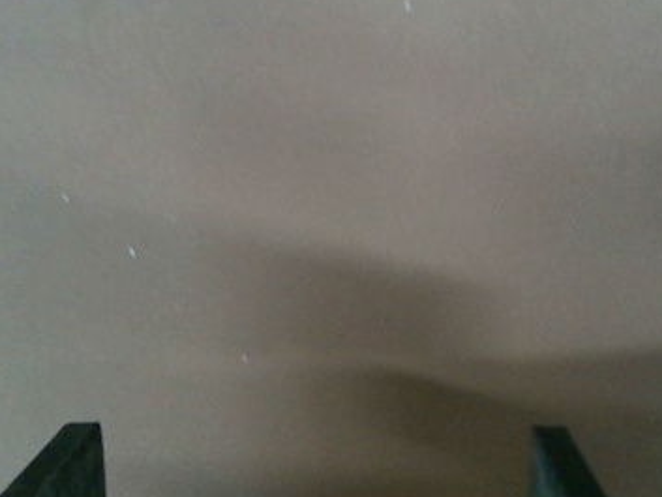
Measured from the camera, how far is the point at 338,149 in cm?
20.3

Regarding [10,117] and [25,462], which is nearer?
[10,117]

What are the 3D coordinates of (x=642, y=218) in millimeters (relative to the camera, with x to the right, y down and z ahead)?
(86, -8, 198)

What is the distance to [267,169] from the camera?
0.680 feet

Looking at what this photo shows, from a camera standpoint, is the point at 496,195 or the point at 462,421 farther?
the point at 462,421

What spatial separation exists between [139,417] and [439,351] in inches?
3.92

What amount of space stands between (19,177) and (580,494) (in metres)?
0.18

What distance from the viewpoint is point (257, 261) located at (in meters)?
0.22

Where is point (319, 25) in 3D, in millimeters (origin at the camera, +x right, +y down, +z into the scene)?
(-3, -60, 192)

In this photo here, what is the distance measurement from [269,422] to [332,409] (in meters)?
0.02

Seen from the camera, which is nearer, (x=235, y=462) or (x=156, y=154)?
(x=156, y=154)

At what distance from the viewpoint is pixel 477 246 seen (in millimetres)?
207

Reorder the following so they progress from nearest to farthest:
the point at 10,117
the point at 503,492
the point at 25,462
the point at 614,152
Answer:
the point at 614,152 → the point at 10,117 → the point at 503,492 → the point at 25,462

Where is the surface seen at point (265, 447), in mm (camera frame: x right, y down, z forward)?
(-21, 63, 239)

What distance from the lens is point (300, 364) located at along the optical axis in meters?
0.23

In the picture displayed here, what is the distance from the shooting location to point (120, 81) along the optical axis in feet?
0.67

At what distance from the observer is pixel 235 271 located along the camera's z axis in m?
0.22

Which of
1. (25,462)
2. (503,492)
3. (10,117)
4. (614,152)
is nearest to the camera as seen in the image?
(614,152)

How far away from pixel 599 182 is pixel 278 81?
0.303 ft

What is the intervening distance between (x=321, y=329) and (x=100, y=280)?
69 mm

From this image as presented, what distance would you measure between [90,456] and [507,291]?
0.391 ft

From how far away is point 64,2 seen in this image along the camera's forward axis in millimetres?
199

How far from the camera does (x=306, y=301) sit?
0.22 meters
